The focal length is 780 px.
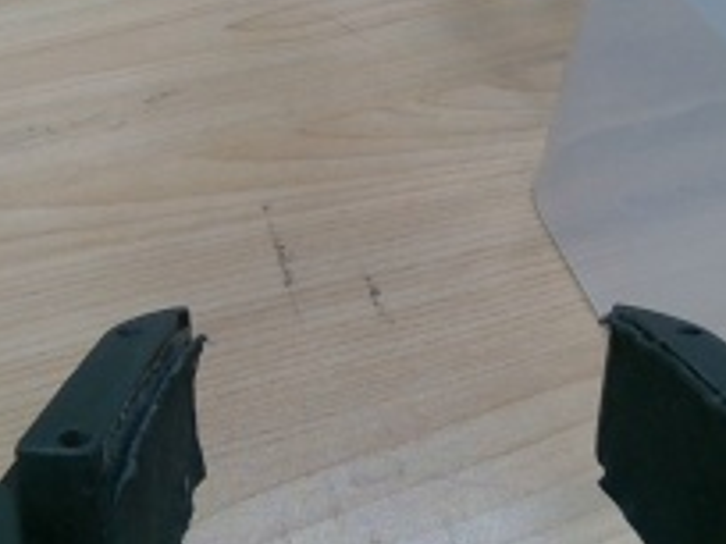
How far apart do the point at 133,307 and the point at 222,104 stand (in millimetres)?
79

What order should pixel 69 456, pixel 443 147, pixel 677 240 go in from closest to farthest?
pixel 69 456
pixel 677 240
pixel 443 147

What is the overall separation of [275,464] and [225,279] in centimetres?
5.5

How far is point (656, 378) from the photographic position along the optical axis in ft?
0.299

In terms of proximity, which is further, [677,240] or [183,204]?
[183,204]

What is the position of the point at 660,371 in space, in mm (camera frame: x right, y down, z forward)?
(34, 12, 90)

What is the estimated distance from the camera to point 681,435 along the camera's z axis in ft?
0.280

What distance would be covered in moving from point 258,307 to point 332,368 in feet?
0.089

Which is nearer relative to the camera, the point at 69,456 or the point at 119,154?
the point at 69,456

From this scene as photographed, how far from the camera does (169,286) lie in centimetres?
20.8

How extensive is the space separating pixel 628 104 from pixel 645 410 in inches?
3.87

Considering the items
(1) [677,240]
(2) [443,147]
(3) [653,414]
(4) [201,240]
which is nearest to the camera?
(3) [653,414]

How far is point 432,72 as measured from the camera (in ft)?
0.846

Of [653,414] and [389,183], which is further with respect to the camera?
[389,183]

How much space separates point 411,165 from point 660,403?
0.502ft

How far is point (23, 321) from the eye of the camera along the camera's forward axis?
7.86 inches

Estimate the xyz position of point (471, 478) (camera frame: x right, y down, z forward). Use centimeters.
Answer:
(2.5, 4.8, 17.9)

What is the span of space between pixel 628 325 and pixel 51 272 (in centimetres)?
16.3

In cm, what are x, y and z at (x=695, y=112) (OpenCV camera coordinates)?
(6.4, -3.1, 15.4)

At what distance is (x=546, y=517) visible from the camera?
17.4cm

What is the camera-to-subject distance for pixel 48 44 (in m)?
0.263

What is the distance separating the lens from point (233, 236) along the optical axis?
0.714 ft

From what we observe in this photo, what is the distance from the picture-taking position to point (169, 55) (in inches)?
10.26
